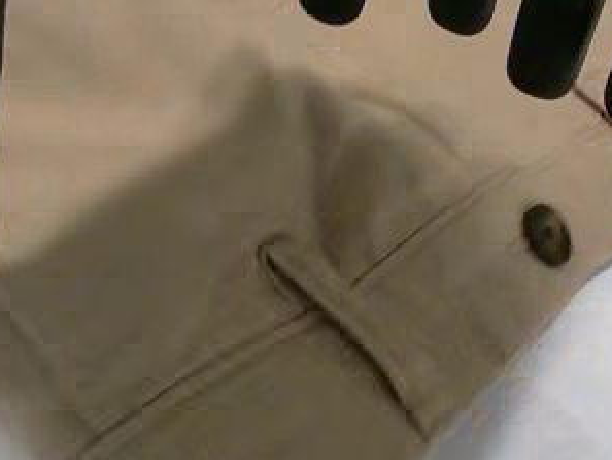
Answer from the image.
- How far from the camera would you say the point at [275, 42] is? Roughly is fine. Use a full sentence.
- The camera sees the point at [275, 42] at a depth of 27 centimeters.
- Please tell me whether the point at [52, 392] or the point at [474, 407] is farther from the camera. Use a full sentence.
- From the camera's viewpoint, the farther of the point at [52, 392] and the point at [474, 407] is the point at [474, 407].
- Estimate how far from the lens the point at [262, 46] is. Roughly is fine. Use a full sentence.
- The camera depth at the point at [262, 46] is 27 centimeters.
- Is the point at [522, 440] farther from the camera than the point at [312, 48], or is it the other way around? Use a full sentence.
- Between the point at [522, 440] and the point at [312, 48], the more distant from the lens is the point at [312, 48].
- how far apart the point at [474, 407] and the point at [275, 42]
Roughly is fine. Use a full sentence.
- In the real scene, the point at [474, 407] and the point at [275, 42] are separated by 14 centimeters, point to point.
